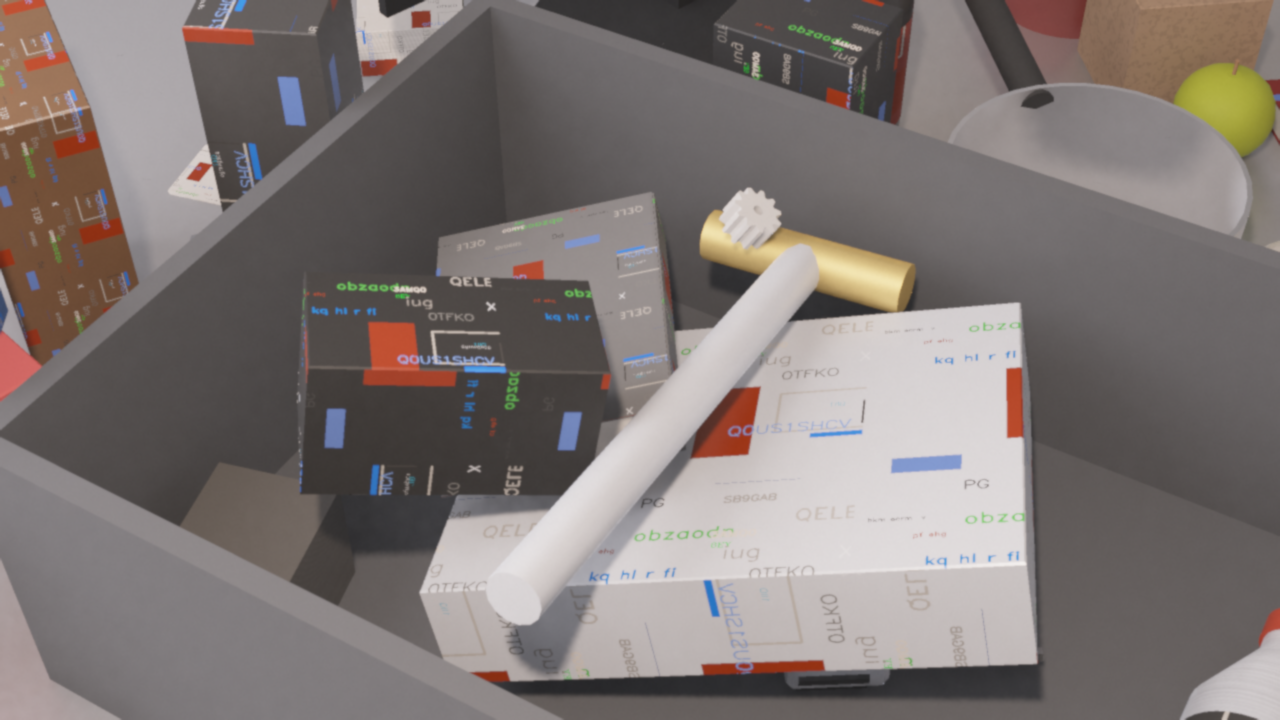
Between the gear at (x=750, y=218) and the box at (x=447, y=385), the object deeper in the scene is the gear.
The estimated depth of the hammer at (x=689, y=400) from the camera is 0.787 meters.
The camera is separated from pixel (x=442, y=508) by 0.935 meters.
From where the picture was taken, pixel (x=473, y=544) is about 0.807 meters away.
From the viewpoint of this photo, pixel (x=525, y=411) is 0.748 meters away.
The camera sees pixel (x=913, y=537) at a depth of 0.749 meters.
